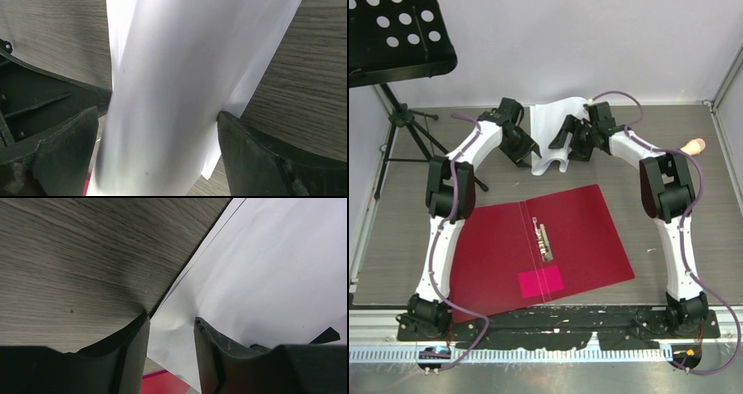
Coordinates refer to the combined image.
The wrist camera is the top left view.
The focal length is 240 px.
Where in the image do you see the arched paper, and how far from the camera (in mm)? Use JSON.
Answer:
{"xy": [173, 80], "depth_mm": 119}

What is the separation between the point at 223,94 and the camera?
0.433 feet

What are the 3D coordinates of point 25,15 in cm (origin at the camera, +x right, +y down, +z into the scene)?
(-22.3, -12.4, 33.4)

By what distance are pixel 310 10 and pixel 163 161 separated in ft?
0.345

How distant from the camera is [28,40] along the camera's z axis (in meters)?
0.357

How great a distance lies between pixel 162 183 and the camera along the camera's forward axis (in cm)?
14.0

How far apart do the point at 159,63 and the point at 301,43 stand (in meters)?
0.068

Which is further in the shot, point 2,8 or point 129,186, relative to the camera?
point 2,8

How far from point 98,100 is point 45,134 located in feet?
0.305

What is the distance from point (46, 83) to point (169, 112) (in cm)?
10.8

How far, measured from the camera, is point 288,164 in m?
0.067

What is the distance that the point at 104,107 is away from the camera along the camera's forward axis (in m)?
0.188

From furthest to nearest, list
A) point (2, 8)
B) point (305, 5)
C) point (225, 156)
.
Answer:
point (2, 8) → point (225, 156) → point (305, 5)

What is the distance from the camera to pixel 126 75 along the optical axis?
125 millimetres

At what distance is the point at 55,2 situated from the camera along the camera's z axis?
0.854ft

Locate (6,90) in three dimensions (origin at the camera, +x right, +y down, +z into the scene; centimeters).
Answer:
(-12.1, -0.6, 16.2)

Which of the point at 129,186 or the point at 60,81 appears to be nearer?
the point at 129,186

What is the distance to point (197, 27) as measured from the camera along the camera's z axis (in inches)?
4.30
